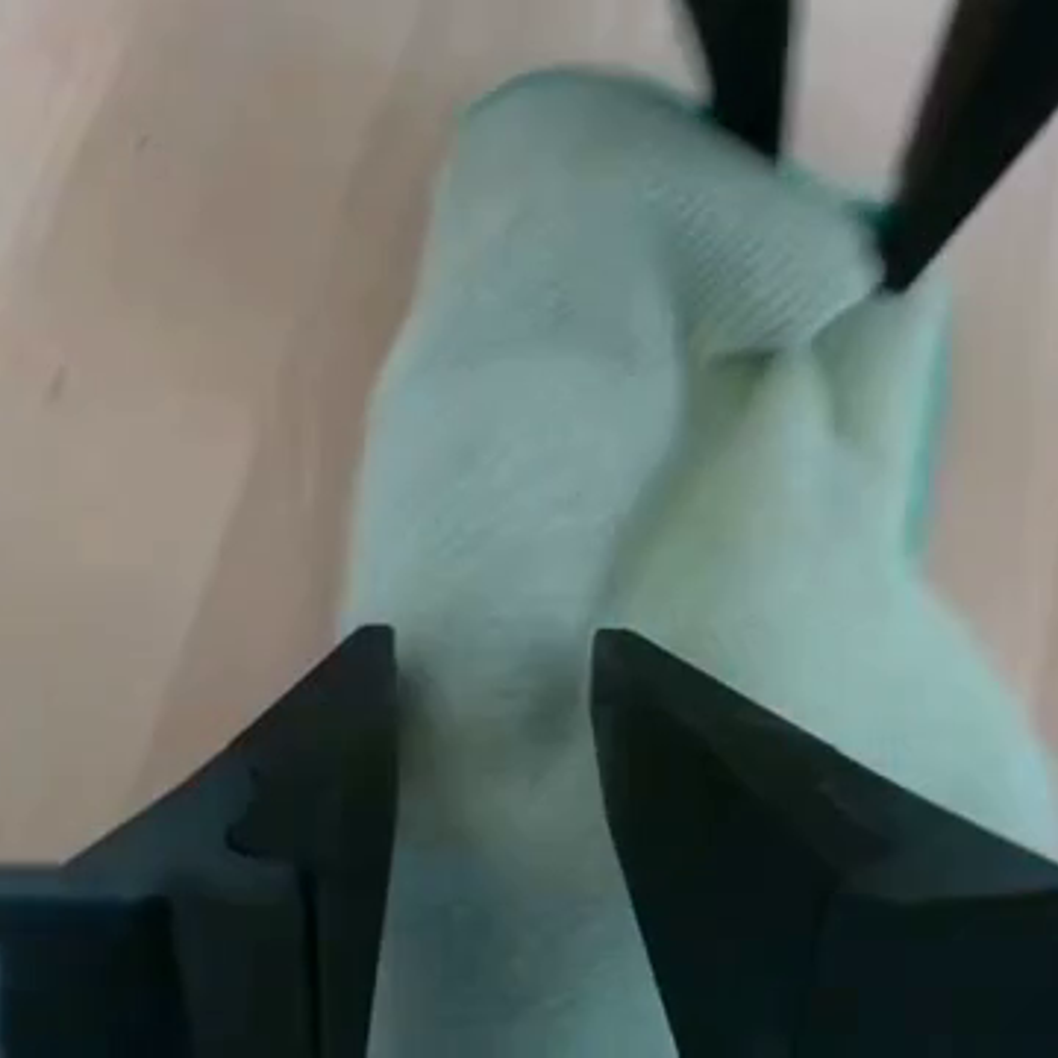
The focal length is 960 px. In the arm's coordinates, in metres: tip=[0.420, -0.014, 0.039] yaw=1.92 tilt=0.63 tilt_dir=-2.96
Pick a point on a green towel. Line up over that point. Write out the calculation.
Green towel: pixel (659, 392)
Where the gripper would land: (471, 698)
Gap right in the picture ≈ 0.030 m
Gap up in the picture ≈ 0.045 m
Picture right, in the arm's axes = (cos(yaw), sin(yaw)) = (cos(1.92), sin(1.92)) = (-0.342, 0.940)
Picture up, in the arm's axes = (-sin(yaw), cos(yaw)) = (-0.940, -0.342)
Move = gap right * picture right + gap up * picture up = 0.030 * (-0.342, 0.940) + 0.045 * (-0.940, -0.342) = (-0.053, 0.013) m
Target = tip + move = (0.420, -0.014) + (-0.053, 0.013) = (0.367, -0.001) m
Length of the move = sqrt((-0.053)^2 + 0.013^2) = 0.055 m
Lined up before the move (within 0.02 m)? 0.055 >= 0.02, so no
